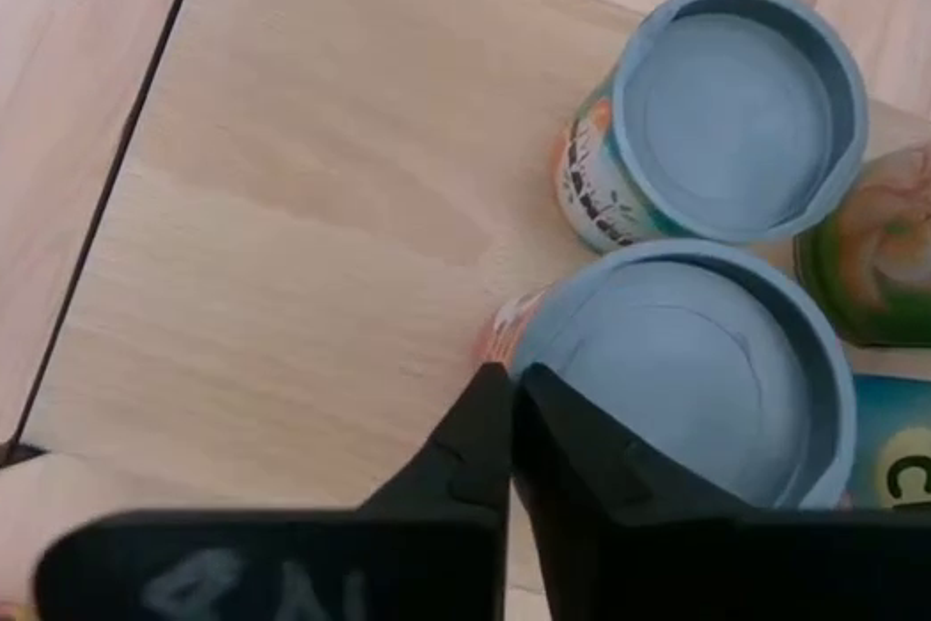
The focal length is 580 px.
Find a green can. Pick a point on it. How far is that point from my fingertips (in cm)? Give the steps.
Where the fingertips would meet: pixel (510, 400), depth ≈ 10.9 cm
Green can: pixel (907, 263), depth ≈ 15.8 cm
Ahead = object depth - fingertip depth = 15.8 - 10.9 = 4.9 cm
Right of the fingertips ≈ 11.4 cm
Down from the fingertips ≈ -2.9 cm
Straight-line distance = sqrt(ahead^2 + right^2 + down^2) = sqrt(4.9^2 + 11.4^2 + (-2.9)^2) = 12.7 cm
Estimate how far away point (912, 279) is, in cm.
15.8
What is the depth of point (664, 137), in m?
0.148
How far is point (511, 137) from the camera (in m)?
0.193
